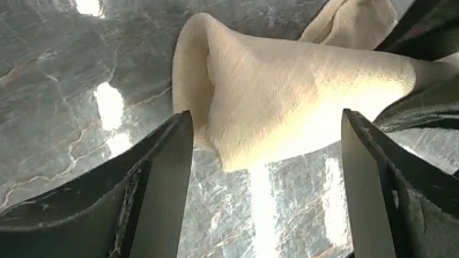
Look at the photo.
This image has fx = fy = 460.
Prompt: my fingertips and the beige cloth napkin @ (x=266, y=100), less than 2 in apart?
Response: yep

